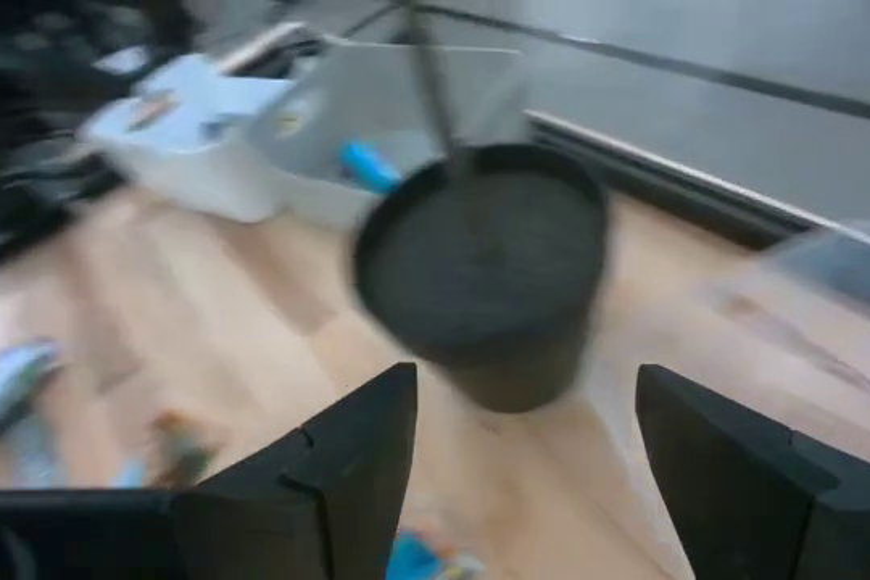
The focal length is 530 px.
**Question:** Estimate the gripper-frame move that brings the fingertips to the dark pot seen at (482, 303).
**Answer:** 0.4 inches to the left, 1.1 inches down, 4.5 inches forward.

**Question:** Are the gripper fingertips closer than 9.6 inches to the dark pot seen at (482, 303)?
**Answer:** Yes.

